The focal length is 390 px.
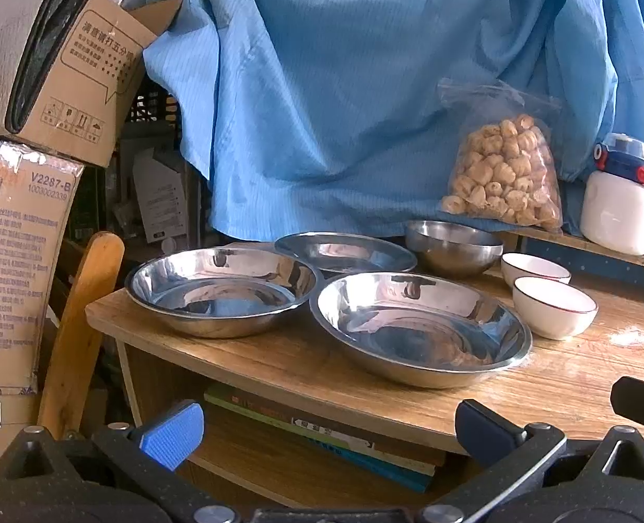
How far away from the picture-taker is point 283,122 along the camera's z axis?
0.52 metres

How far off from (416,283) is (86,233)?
62.7 cm

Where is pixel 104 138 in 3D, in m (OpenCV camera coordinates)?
(-0.269, -0.161, 0.417)

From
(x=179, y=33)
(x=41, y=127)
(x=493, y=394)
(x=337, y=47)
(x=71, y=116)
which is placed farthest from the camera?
(x=337, y=47)

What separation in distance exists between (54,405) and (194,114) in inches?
15.13

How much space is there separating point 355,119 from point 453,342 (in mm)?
381

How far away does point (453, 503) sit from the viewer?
57 millimetres

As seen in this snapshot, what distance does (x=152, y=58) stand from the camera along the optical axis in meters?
0.38

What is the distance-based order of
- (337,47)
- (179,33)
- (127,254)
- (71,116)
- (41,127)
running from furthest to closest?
(127,254) > (337,47) > (179,33) > (71,116) > (41,127)

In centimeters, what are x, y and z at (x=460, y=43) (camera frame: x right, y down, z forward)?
(19.6, -32.4, 48.1)

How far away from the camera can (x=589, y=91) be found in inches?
15.65

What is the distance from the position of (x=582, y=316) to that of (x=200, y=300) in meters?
0.33

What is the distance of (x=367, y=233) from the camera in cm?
57.3

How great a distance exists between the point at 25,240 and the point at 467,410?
437mm

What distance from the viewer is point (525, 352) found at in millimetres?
223

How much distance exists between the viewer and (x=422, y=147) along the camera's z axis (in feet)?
1.96

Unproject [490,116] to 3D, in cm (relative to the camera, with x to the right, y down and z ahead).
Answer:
(23.0, -20.8, 48.2)

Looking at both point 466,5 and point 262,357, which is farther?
point 466,5

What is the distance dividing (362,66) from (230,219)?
284 mm

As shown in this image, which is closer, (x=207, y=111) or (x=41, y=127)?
(x=41, y=127)

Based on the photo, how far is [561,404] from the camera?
8.50 inches

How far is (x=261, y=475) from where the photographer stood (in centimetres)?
30.1

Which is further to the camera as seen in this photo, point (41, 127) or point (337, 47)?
point (337, 47)
